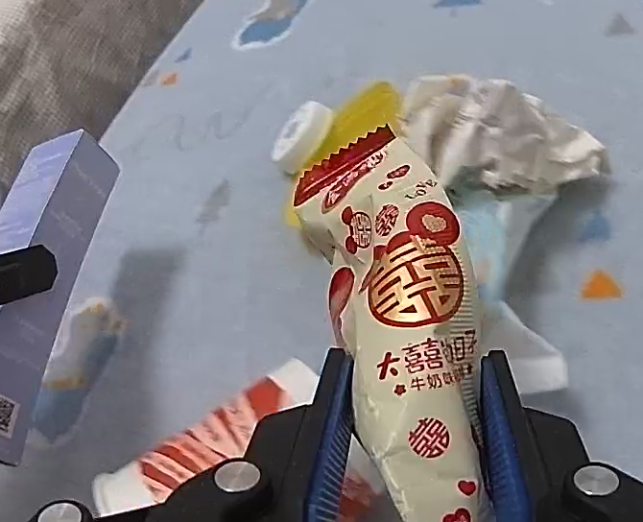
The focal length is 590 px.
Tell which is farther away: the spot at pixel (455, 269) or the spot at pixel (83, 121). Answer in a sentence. I'd go with the spot at pixel (83, 121).
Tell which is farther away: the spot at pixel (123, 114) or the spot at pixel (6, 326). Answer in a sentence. I'd go with the spot at pixel (123, 114).
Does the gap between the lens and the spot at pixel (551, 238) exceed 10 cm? Yes.
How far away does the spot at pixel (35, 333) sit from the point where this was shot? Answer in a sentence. The camera is 22.0 cm from the spot at pixel (35, 333).
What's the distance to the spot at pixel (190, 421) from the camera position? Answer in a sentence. That's 25.0 cm.
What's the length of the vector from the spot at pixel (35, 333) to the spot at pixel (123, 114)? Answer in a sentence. My estimate is 25.2 cm.
